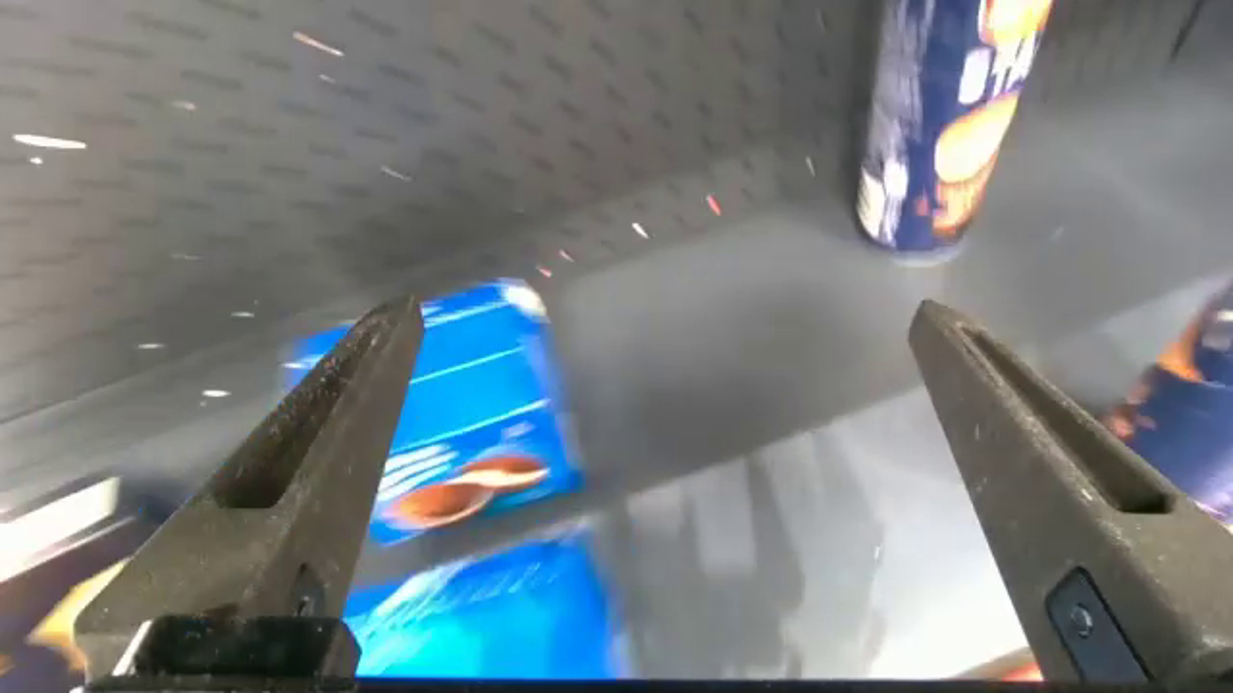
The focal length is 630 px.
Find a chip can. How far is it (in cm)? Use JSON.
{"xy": [944, 116], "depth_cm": 30.7}
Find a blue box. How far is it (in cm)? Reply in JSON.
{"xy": [463, 424], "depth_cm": 26.7}
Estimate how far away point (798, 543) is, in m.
0.297
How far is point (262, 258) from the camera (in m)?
0.352
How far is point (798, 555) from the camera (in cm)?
29.4
